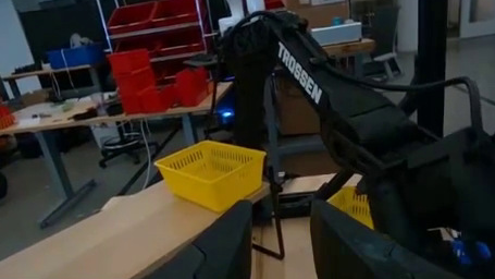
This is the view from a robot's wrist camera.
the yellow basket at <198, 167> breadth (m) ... 0.16
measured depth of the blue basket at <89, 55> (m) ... 3.66
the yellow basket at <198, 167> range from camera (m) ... 0.61
